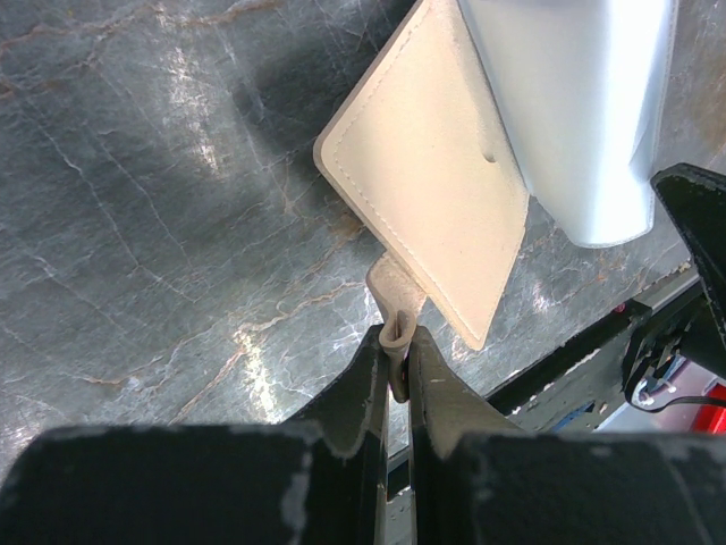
Guess how far point (470, 301) is from the lens.
17.0 cm
Guess how far point (664, 354) is from the lens.
42.4 cm
Guess how far point (278, 229) is from the lens.
15.0 cm
